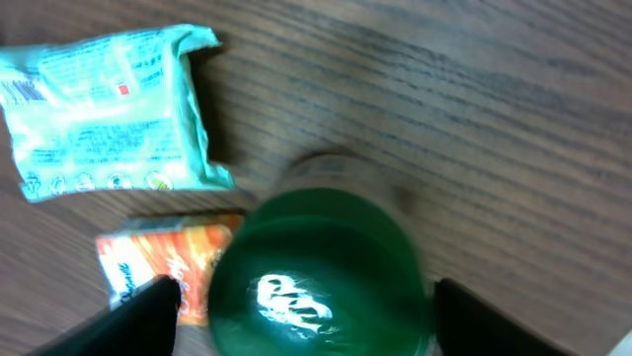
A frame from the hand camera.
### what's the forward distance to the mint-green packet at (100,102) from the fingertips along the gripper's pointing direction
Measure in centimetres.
Approximately 7.7 centimetres.

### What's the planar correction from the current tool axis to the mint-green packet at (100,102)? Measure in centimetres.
10.0 centimetres to the left, 4.1 centimetres up.

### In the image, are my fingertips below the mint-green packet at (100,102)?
Yes.

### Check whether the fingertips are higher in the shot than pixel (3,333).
Yes.

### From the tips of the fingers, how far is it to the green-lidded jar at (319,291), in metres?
Approximately 0.017 metres.

